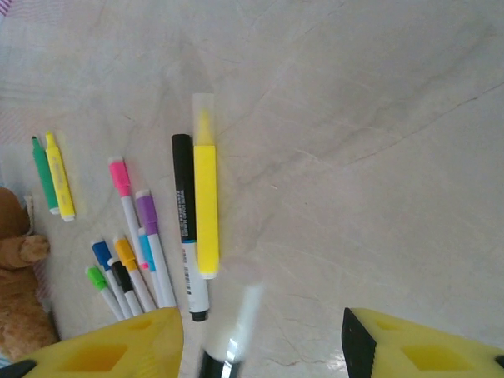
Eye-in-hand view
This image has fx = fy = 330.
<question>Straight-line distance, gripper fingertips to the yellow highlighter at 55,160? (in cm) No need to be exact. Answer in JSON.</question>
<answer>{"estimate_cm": 43}</answer>
